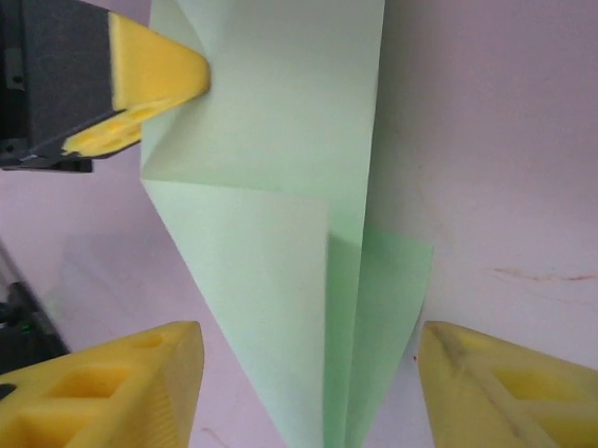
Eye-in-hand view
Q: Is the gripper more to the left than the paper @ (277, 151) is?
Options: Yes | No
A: No
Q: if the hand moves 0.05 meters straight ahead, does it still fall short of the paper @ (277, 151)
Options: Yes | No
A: Yes
